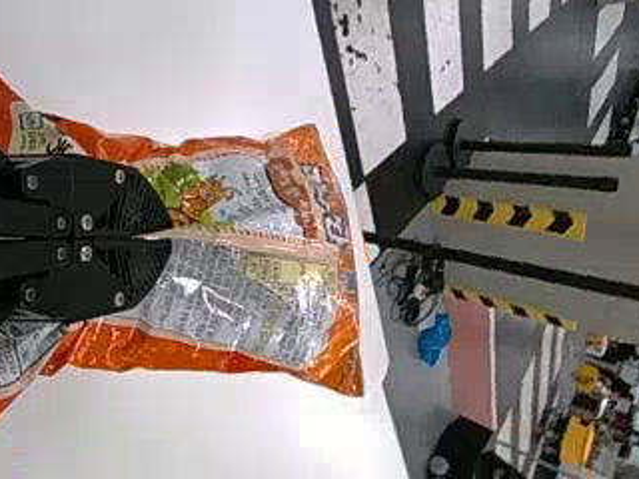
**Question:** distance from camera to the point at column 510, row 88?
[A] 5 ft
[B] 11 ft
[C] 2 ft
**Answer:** [B] 11 ft

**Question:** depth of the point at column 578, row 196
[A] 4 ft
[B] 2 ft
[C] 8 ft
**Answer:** [C] 8 ft

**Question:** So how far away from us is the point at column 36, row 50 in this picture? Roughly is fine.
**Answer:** 1 ft

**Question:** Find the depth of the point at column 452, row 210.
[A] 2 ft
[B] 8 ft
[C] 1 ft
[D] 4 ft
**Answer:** [B] 8 ft

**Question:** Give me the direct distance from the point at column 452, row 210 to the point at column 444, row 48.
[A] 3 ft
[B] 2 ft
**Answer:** [A] 3 ft

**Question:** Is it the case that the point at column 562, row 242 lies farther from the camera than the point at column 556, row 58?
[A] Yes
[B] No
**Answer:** [B] No

